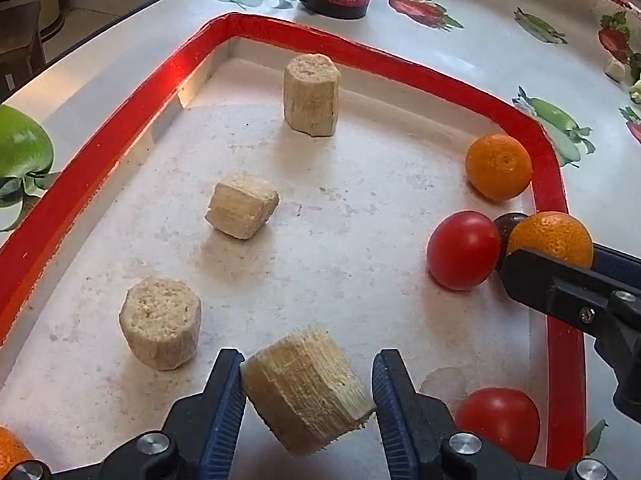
1. Ignore everything else; how wide is the beige chunk at <300, 383>? Roughly is fine. Spell it out.
one inch
2. Which of the beige chunk at <300, 383> and the orange at <498, 164> is at the greater distance from the camera?
the orange
3. Guess how far the tomato at <463, 247> is from the lens. Roughly is fine. Spell it out.
six inches
